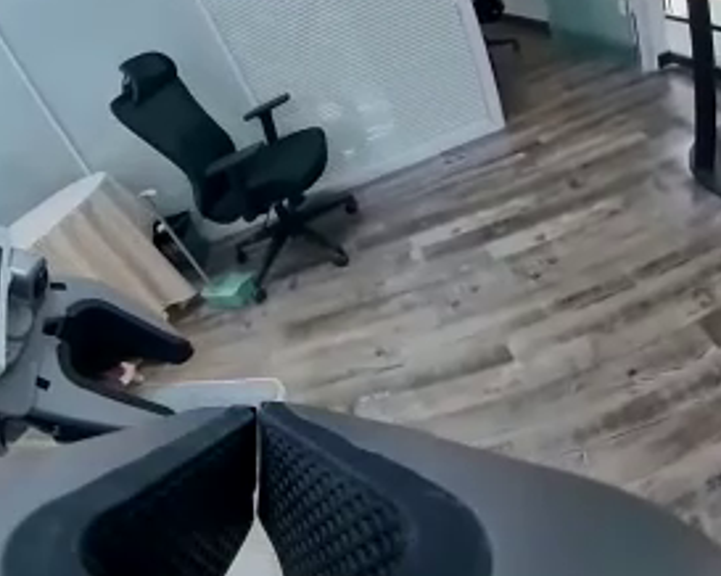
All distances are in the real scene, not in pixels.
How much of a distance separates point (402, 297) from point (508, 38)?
2.531 meters

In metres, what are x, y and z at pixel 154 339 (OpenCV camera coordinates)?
(-0.138, 0.040, 0.252)

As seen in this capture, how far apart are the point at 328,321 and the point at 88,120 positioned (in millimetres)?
1644

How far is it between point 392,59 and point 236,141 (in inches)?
34.37

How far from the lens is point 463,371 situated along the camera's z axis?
1142 mm

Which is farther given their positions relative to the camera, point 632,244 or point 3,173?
point 3,173

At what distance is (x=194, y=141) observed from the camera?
4.762ft

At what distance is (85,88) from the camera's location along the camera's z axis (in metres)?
1.545

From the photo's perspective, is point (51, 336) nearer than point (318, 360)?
Yes

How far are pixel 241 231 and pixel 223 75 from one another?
846 mm

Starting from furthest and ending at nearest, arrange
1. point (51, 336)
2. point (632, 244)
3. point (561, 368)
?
1. point (632, 244)
2. point (561, 368)
3. point (51, 336)

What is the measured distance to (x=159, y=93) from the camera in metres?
1.351

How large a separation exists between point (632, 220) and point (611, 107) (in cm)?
83.8

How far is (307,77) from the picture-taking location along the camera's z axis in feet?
5.560

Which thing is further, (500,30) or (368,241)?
(500,30)

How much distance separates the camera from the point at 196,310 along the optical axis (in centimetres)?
176.2

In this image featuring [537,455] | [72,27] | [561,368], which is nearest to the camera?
[537,455]

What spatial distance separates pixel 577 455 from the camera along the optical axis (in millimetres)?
878

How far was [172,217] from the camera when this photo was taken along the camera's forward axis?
6.673ft

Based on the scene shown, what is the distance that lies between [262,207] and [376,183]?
77.6 cm

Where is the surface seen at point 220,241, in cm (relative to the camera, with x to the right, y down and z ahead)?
(-78.0, -24.7, 213.8)

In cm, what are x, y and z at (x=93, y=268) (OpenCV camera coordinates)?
(-98.1, -4.2, 127.6)

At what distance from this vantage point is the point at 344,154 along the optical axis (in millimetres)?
1969
